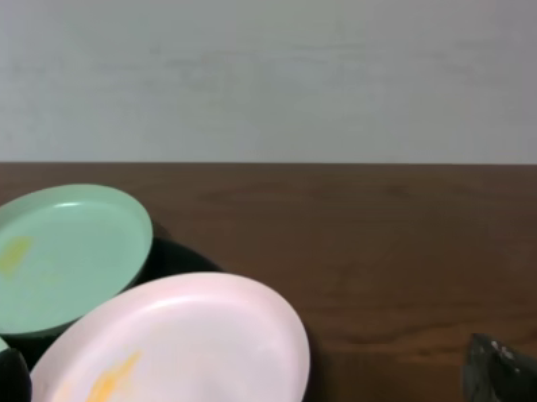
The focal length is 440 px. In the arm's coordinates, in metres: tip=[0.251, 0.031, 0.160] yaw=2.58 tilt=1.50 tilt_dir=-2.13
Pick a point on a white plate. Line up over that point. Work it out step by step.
White plate: at (170, 370)
Where the gripper would land: below the picture
Gap right in the picture ≈ -0.050 m
Gap up in the picture ≈ 0.139 m
Picture right, in the arm's axes = (cos(yaw), sin(yaw)) = (cos(2.58), sin(2.58)) = (-0.846, 0.533)
Picture up, in the arm's axes = (-sin(yaw), cos(yaw)) = (-0.533, -0.846)
Move = gap right × picture right + gap up × picture up = -0.050 × (-0.846, 0.533) + 0.139 × (-0.533, -0.846) = (-0.032, -0.144) m
New position = tip + move = (0.251, 0.031) + (-0.032, -0.144) = (0.219, -0.113) m
Length of the move = √((-0.032)² + (-0.144)²) = 0.148 m
Lined up before the move (within 0.02 m)? 0.148 ≥ 0.02, so no
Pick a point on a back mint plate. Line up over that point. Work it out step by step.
Back mint plate: at (49, 259)
Where the gripper would land: below the picture
Gap right in the picture ≈ -0.177 m
Gap up in the picture ≈ 0.267 m
Picture right, in the arm's axes = (cos(yaw), sin(yaw)) = (cos(2.58), sin(2.58)) = (-0.846, 0.533)
Picture up, in the arm's axes = (-sin(yaw), cos(yaw)) = (-0.533, -0.846)
Move = gap right × picture right + gap up × picture up = -0.177 × (-0.846, 0.533) + 0.267 × (-0.533, -0.846) = (0.007, -0.320) m
New position = tip + move = (0.251, 0.031) + (0.007, -0.320) = (0.258, -0.289) m
Length of the move = √(0.007² + (-0.320)²) = 0.320 m
Lined up before the move (within 0.02 m)? 0.320 ≥ 0.02, so no
